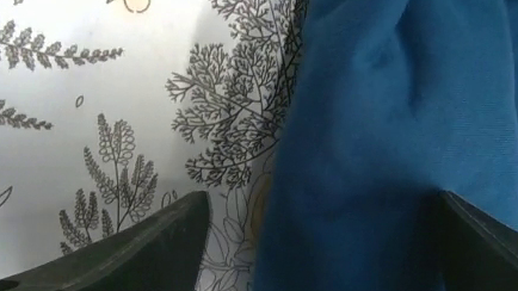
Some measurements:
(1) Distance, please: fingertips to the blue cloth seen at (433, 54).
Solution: 5.9 cm
